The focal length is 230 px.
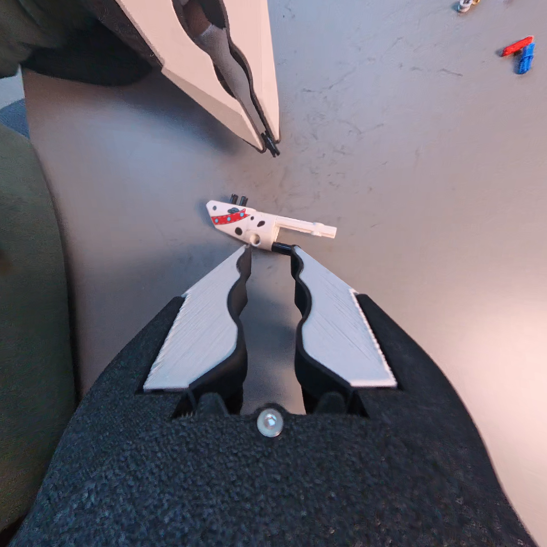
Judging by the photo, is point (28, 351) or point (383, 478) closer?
point (383, 478)

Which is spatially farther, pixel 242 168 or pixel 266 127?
pixel 242 168

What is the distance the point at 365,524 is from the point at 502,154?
8.04 inches

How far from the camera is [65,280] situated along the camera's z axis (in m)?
0.19

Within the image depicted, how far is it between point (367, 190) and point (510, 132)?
91 mm

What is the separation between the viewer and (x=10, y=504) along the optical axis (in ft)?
0.48

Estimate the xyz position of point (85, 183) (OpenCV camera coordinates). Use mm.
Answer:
(-173, -84, 215)

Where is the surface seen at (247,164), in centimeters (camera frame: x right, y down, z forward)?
(-2.0, -8.6, 18.3)

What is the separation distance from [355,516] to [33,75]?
1.368 feet

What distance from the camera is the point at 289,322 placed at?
16.4 cm

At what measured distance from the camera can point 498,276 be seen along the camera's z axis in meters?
0.14

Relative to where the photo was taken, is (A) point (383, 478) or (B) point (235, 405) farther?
(B) point (235, 405)

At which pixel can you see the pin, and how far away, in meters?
(271,145), 0.143 meters

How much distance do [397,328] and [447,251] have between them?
0.10 meters

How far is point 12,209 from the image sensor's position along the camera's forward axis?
0.18 meters

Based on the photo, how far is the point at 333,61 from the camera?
0.18 metres

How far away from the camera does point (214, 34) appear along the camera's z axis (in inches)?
7.92

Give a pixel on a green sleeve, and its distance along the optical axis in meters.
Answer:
(24, 295), 0.165 meters

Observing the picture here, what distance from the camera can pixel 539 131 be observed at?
0.14m
